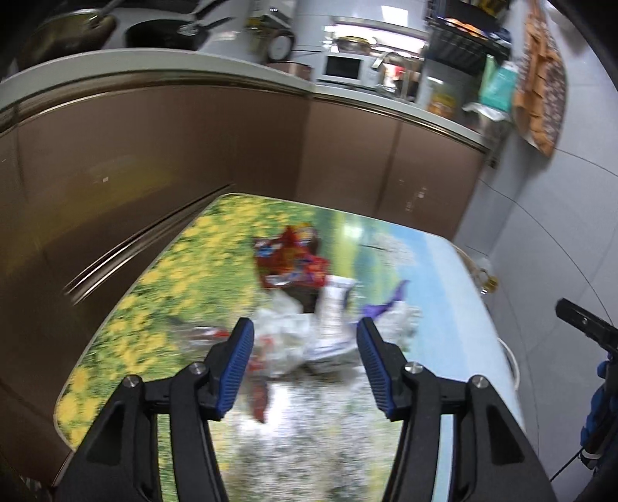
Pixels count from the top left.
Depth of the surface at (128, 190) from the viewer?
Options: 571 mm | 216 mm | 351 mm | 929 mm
351 mm
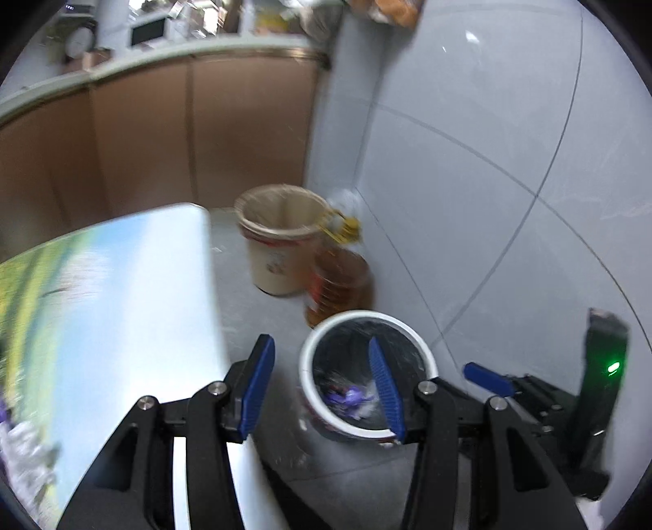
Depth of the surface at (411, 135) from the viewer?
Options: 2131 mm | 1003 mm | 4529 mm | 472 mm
472 mm
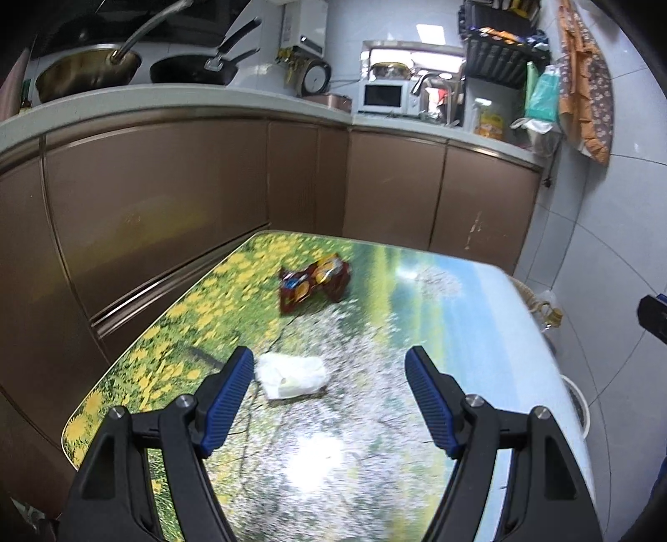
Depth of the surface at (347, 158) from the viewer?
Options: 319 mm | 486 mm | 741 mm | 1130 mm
1130 mm
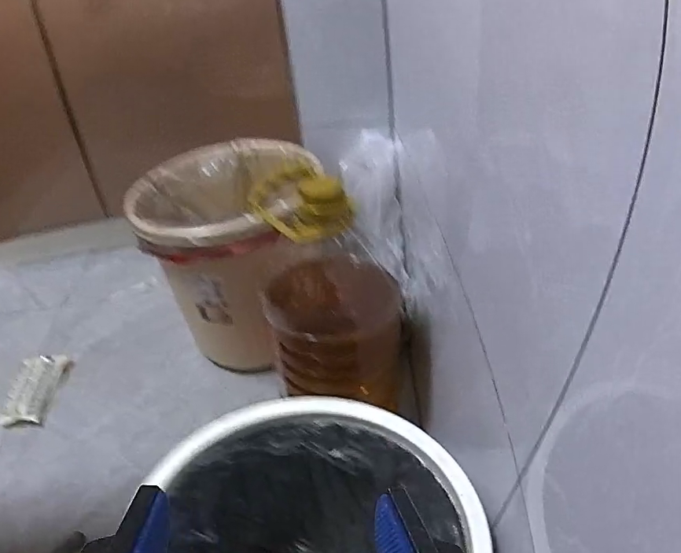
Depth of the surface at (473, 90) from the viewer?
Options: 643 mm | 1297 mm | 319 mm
319 mm
